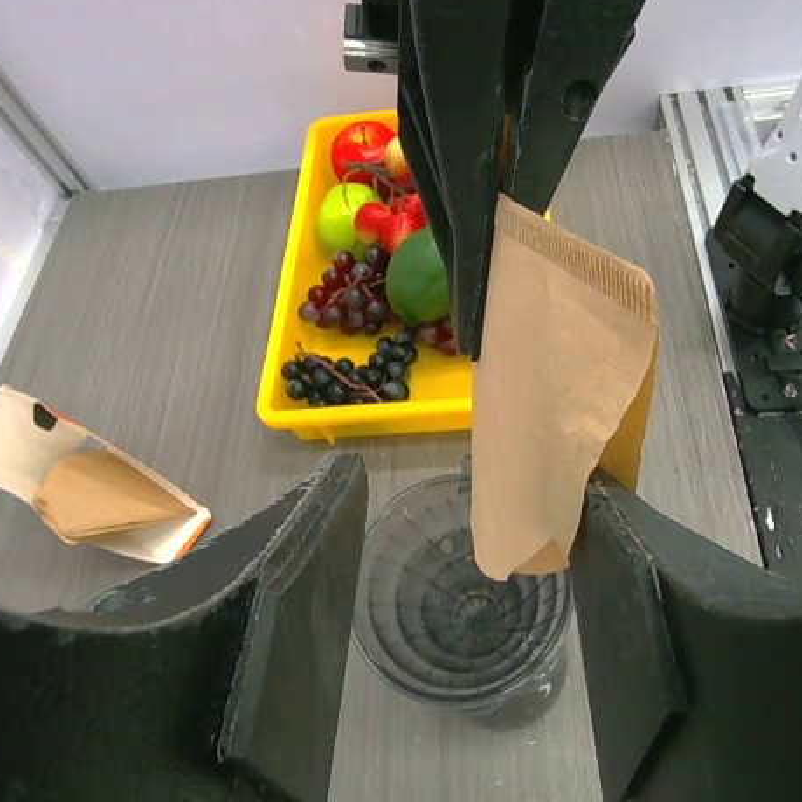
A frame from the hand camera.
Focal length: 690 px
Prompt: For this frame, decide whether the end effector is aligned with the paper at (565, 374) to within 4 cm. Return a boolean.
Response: true

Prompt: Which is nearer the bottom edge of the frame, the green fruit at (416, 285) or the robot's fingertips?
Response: The robot's fingertips are nearer the bottom of the frame than the green fruit at (416, 285).

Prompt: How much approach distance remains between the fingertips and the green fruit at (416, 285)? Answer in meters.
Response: 0.336 m.

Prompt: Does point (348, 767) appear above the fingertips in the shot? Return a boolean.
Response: False.

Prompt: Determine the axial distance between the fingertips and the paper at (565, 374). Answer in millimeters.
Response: Estimated 10 mm.

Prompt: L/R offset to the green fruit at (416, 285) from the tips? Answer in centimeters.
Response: 4.4 cm left to line up with the green fruit at (416, 285).

